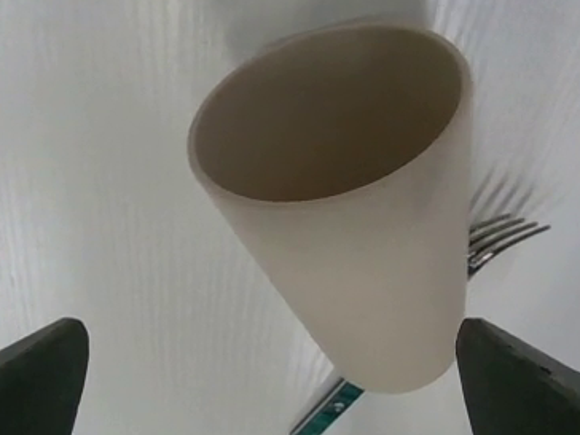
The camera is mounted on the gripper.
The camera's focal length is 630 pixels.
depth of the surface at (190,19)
0.218 metres.

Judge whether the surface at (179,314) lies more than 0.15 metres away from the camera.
Yes.

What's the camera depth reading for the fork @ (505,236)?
0.278 metres.

